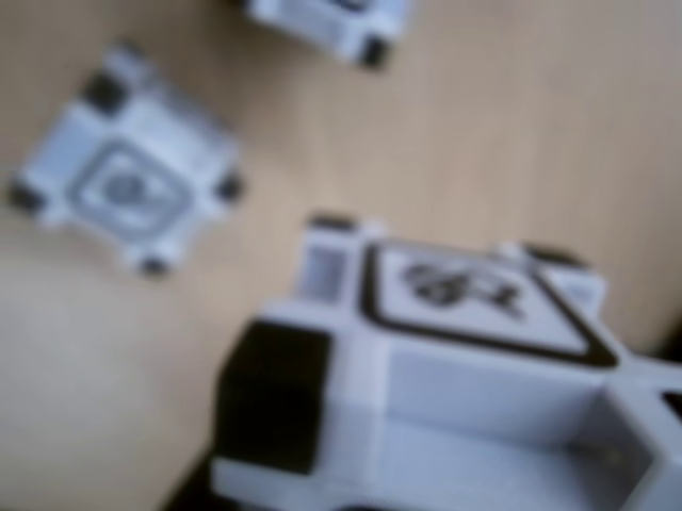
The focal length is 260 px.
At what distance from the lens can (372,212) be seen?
172 millimetres

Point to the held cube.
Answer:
(448, 373)
